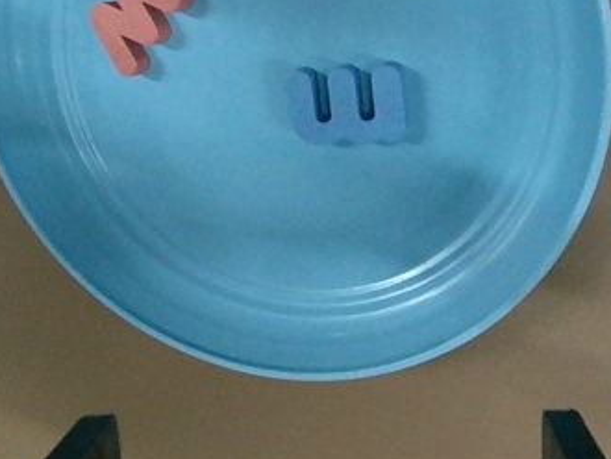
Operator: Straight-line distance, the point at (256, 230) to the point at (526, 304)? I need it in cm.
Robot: 9.5 cm
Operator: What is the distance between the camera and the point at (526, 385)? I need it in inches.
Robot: 9.8 in
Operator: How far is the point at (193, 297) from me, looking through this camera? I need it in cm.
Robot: 25.8 cm
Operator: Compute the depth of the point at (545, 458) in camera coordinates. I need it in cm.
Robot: 14.5 cm
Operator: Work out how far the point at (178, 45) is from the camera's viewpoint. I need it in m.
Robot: 0.231 m
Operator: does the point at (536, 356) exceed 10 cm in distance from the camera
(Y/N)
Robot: Y
